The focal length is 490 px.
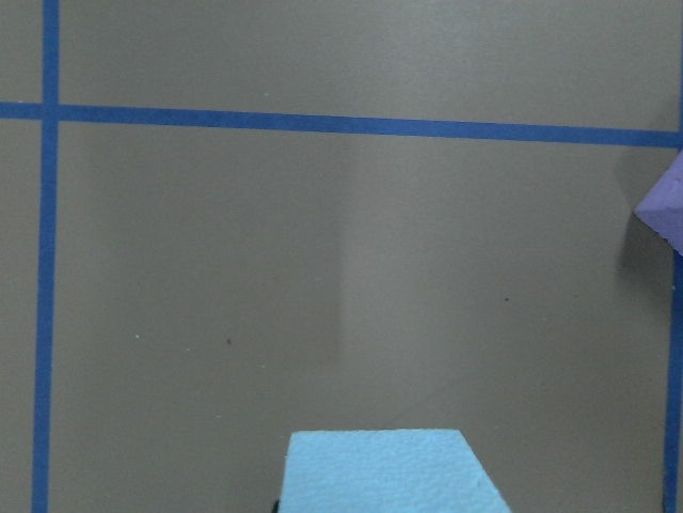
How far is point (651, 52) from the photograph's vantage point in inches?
11.99

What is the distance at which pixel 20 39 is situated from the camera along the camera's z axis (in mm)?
296

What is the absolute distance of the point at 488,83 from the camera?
0.993 ft

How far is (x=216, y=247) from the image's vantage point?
302 mm

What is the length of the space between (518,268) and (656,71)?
5.92 inches

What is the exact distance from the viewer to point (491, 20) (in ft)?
0.989

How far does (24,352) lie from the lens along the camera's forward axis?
0.988 feet

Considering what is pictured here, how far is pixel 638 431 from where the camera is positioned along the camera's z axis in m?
0.311

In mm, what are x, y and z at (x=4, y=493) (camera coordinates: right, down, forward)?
(-209, 148, 303)

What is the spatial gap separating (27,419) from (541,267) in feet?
1.089

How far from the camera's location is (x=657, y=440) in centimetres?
31.1

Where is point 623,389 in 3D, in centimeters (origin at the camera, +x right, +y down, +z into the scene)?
(17.8, 8.5, 31.0)

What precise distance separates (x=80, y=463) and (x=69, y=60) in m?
0.247

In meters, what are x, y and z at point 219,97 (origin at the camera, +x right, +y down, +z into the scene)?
(-0.074, -0.095, 0.300)

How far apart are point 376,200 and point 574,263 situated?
13.0cm

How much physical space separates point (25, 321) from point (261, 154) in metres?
0.177

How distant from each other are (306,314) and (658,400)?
229mm

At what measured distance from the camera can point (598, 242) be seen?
12.08 inches
